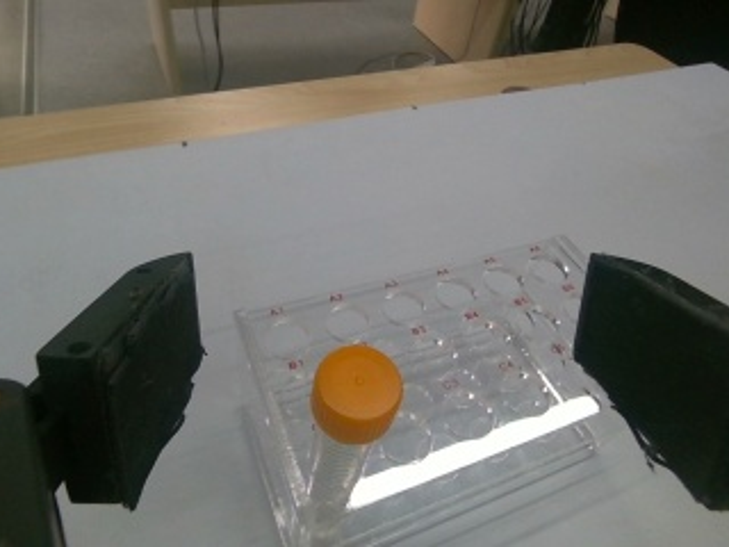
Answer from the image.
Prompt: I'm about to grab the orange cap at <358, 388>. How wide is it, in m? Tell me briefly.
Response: The width of the orange cap at <358, 388> is 0.020 m.

